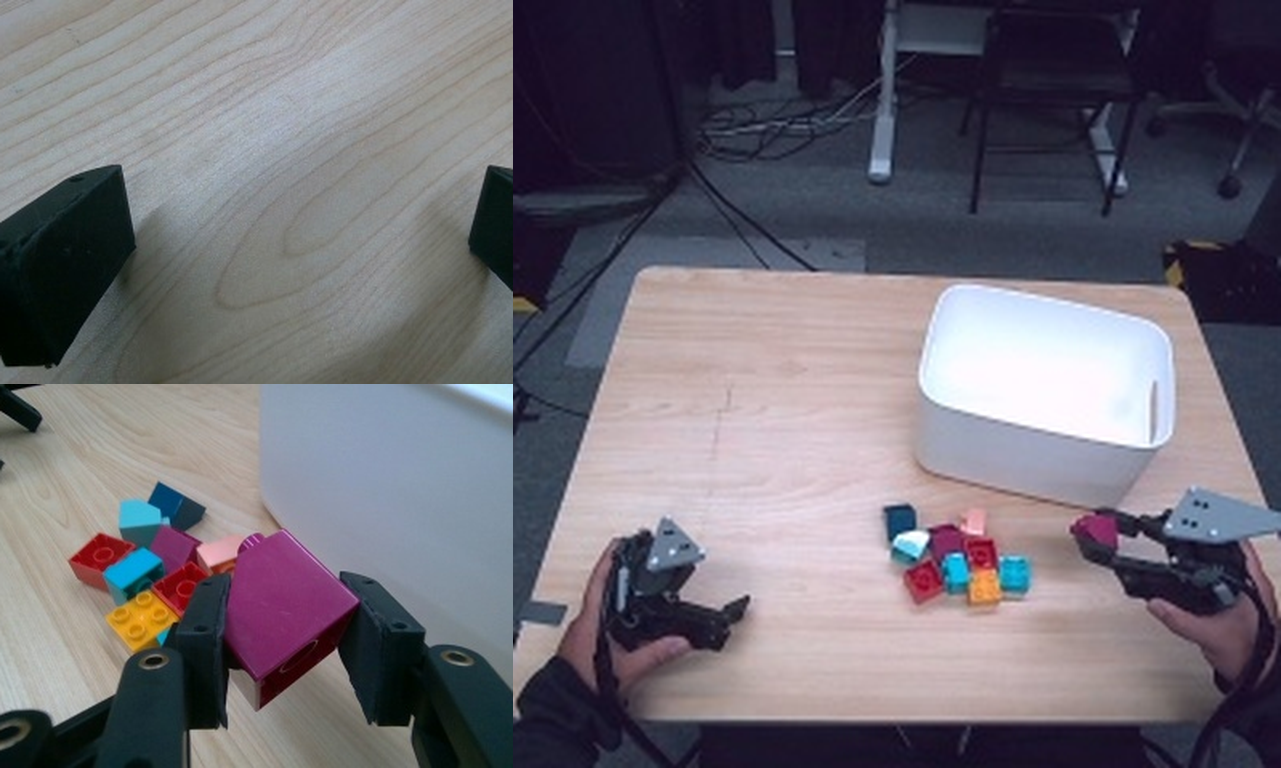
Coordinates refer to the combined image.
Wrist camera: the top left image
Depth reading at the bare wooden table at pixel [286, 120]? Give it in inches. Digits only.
4.3
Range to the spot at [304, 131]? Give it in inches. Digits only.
4.2
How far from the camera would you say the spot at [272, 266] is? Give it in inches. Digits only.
3.6
